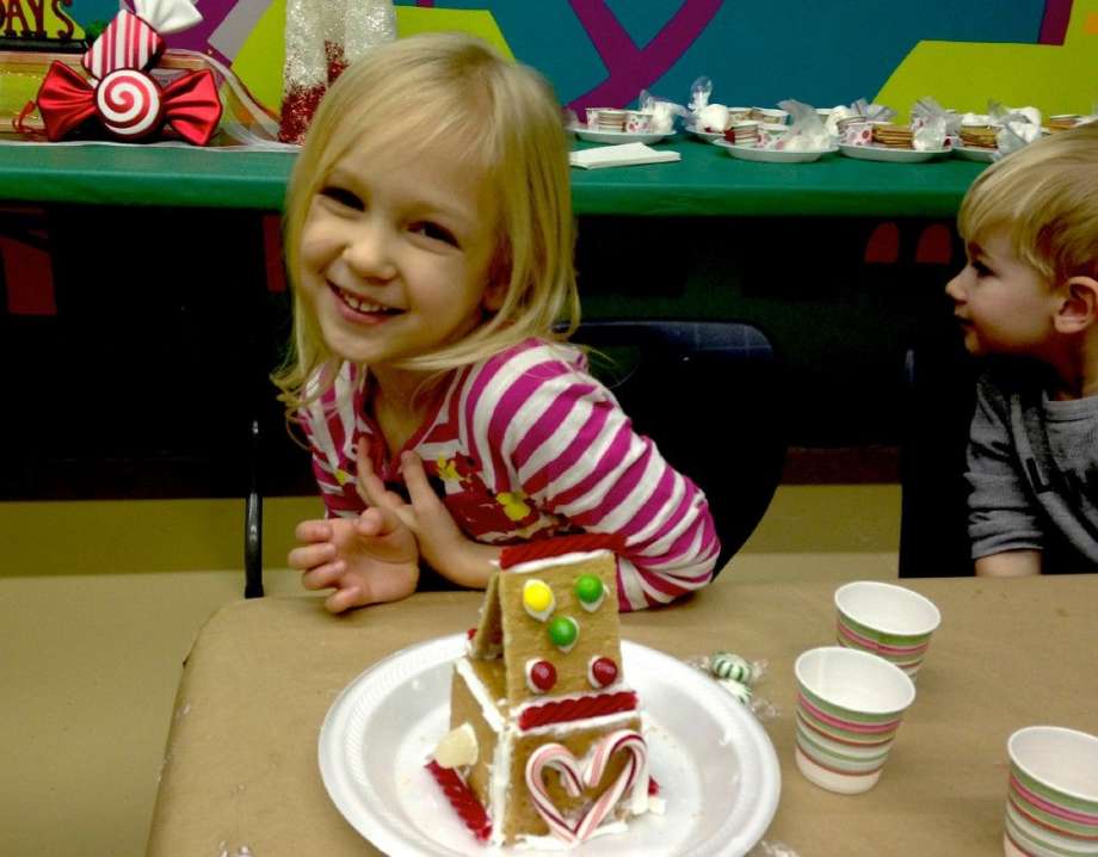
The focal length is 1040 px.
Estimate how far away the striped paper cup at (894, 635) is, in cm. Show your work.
Edge pixels: (833, 597), (930, 641)
True size ≈ 8.9 cm
Apparent size = √((930 - 833)² + (641 - 597)²) = 107 px
Depth = focal length × true size / apparent size = 1040 × 8.9 / 107 = 86.5 cm
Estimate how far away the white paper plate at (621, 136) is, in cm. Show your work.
Edge pixels: (571, 132), (664, 140)
True size ≈ 22.2 cm
Apparent size = √((664 - 571)² + (140 - 132)²) = 93 px
Depth = focal length × true size / apparent size = 1040 × 22.2 / 93 = 248.3 cm
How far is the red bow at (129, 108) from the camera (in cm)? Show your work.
Edge pixels: (35, 100), (222, 107)
True size ≈ 38.8 cm
Apparent size = √((222 - 35)² + (107 - 100)²) = 187 px
Depth = focal length × true size / apparent size = 1040 × 38.8 / 187 = 215.8 cm
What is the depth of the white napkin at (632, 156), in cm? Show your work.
Edge pixels: (569, 162), (677, 152)
True size ≈ 23.8 cm
Apparent size = √((677 - 569)² + (162 - 152)²) = 108 px
Depth = focal length × true size / apparent size = 1040 × 23.8 / 108 = 229.2 cm
